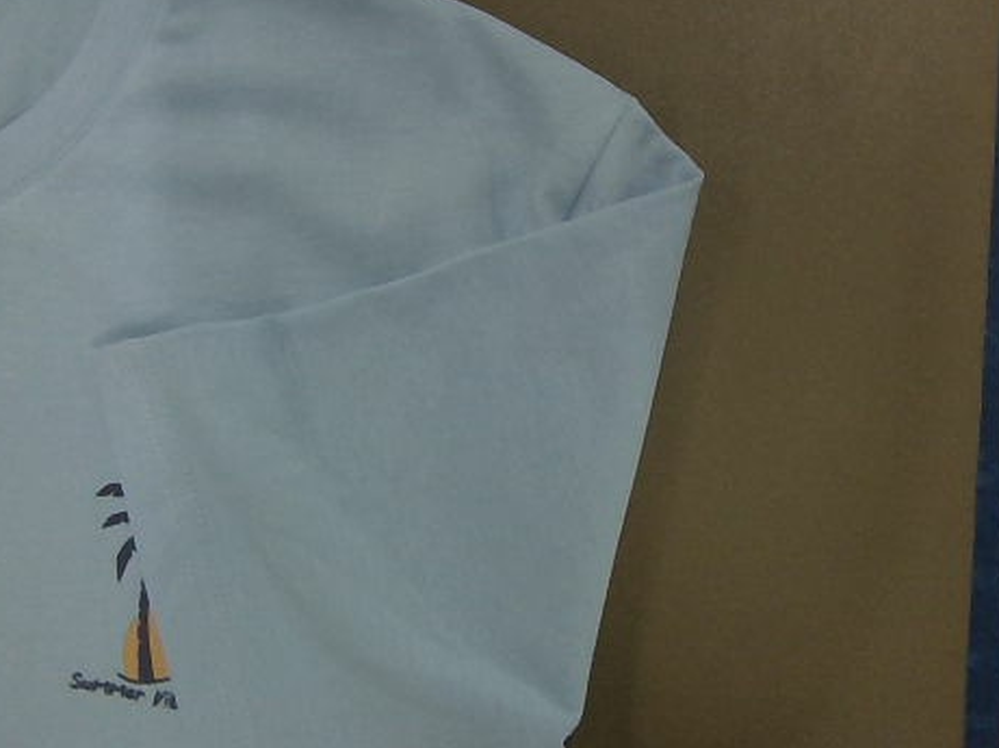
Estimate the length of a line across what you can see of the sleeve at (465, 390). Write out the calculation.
True size ≈ 13.7 cm
Opposite edges: (184, 326), (642, 431)
Apparent size = sqrt((642 - 184)^2 + (431 - 326)^2) = 470 px
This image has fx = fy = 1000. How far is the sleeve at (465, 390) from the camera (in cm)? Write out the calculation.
Distance from the camera = focal length * true size / apparent size = 1000 * 13.7 / 470 = 29.1 cm
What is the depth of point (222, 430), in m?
0.295
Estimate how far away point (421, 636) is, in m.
0.287
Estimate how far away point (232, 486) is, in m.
0.294
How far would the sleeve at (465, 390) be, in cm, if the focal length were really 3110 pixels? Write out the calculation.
Distance from the camera = focal length * true size / apparent size = 3110 * 13.7 / 470 = 90.7 cm
